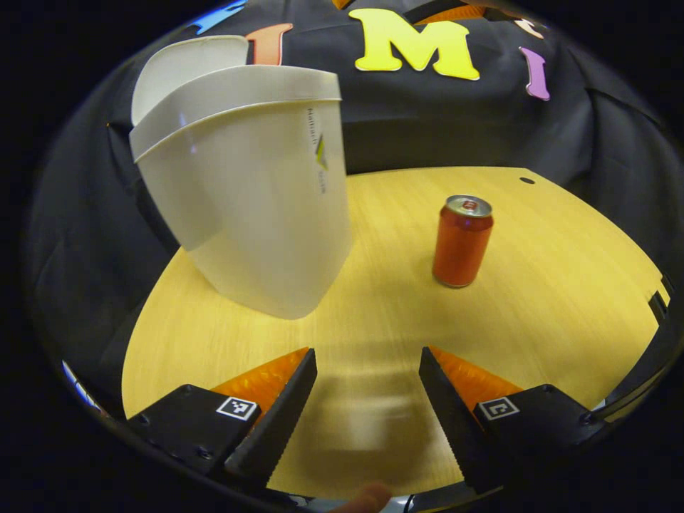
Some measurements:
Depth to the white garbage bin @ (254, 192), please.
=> 15.1 cm
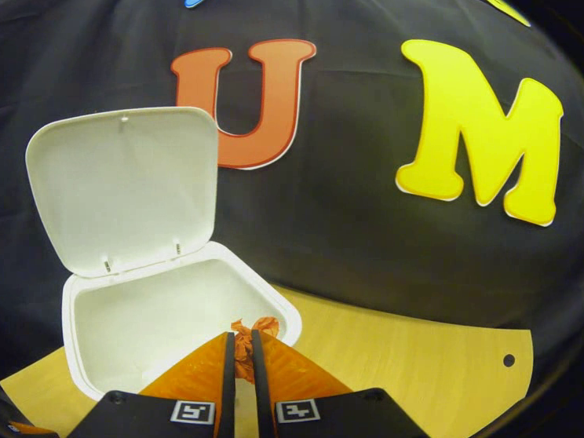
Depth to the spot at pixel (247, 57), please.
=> 39.9 cm
